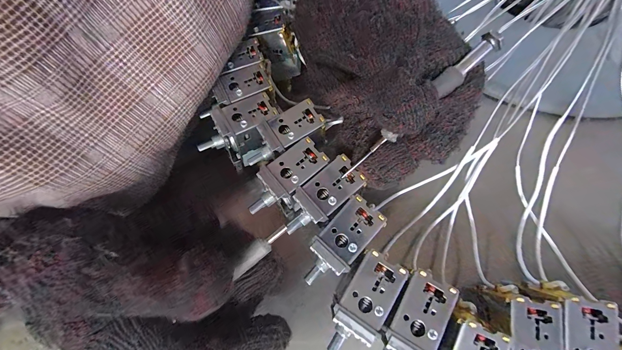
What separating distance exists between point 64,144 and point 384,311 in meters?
0.168

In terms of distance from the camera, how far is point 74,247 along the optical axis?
116 mm

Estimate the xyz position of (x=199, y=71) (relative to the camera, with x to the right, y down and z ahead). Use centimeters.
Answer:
(-6.4, -6.0, 15.7)

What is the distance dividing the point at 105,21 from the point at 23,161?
0.072m

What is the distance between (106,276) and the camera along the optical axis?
0.373 ft

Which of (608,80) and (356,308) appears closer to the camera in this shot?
(356,308)

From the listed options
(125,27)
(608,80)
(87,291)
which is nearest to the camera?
(87,291)

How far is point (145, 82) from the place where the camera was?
0.144 m

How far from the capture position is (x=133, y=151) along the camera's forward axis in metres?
0.146

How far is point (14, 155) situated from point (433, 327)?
7.74 inches

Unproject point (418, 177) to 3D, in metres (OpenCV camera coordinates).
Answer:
(0.080, 0.002, 0.202)

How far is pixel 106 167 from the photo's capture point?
5.51 inches

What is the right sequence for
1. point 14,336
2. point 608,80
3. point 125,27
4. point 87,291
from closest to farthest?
point 87,291 < point 125,27 < point 608,80 < point 14,336

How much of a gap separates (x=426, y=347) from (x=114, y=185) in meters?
0.180

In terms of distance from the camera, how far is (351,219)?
0.471 feet

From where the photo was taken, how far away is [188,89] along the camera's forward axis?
156 mm

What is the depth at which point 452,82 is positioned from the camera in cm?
13.2

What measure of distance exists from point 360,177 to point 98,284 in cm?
12.9

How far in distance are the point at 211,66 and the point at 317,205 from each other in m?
0.103

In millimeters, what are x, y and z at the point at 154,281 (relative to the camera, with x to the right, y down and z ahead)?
(-67, 45, 115)

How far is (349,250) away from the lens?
0.454ft

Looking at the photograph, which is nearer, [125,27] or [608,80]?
[125,27]
